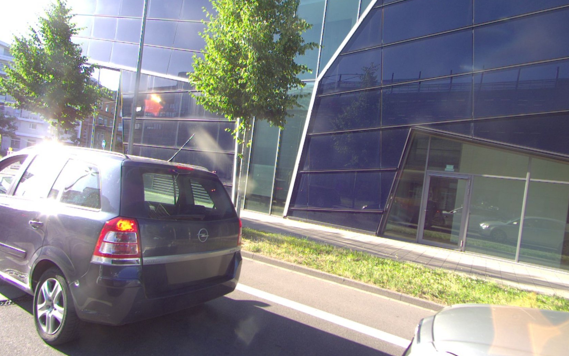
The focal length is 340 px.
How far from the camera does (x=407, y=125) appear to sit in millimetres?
10940

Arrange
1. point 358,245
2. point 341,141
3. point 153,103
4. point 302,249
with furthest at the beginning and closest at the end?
point 153,103 → point 341,141 → point 358,245 → point 302,249

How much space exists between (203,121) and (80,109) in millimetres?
5064

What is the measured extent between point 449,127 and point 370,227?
3892mm

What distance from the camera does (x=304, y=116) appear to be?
1299cm

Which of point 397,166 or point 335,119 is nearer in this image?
point 397,166

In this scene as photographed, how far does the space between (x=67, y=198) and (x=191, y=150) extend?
1347cm

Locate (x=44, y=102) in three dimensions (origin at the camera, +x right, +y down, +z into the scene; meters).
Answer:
(-8.93, -2.68, 12.66)

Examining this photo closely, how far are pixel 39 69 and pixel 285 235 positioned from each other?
37.2 feet

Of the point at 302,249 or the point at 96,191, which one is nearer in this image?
the point at 96,191

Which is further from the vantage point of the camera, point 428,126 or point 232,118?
point 428,126

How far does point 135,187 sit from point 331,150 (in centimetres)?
998

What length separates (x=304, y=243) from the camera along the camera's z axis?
8555 millimetres

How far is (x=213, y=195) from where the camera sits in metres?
3.54

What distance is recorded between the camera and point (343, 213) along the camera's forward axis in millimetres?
11858

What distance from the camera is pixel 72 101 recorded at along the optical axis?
43.4 feet

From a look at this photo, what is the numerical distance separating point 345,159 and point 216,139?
6285 millimetres

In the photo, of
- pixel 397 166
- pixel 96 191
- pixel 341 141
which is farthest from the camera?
pixel 341 141

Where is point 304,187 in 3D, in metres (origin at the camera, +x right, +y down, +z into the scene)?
(0.75, 0.36, 12.74)

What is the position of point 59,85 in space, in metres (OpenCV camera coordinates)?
(-8.39, -3.32, 12.68)

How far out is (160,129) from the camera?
17272 millimetres

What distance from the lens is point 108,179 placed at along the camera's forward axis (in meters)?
2.77

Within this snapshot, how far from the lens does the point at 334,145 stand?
12224mm
